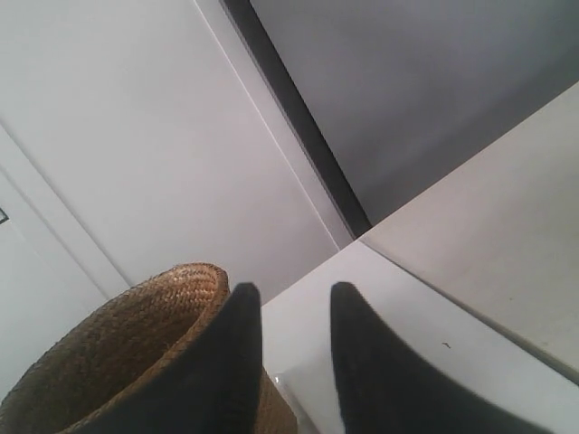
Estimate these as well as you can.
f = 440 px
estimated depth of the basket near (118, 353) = 60.4 cm
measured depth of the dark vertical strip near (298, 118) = 120.3 cm
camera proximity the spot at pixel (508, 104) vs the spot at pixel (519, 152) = The spot at pixel (519, 152)
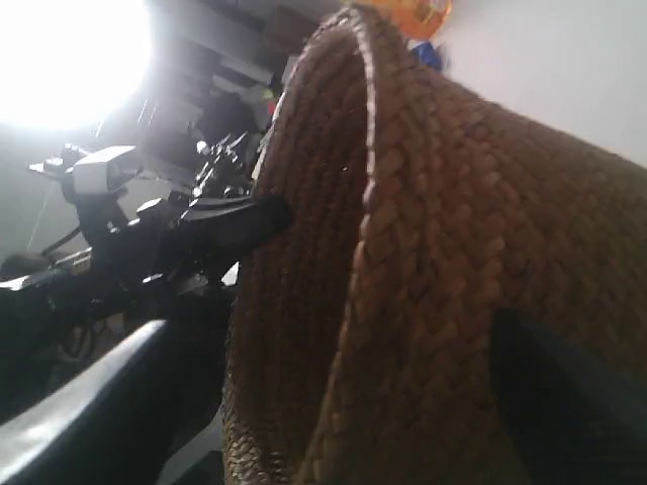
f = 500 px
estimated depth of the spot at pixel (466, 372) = 8.9 cm
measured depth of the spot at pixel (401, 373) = 10.0 cm
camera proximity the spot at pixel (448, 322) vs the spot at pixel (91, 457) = The spot at pixel (91, 457)
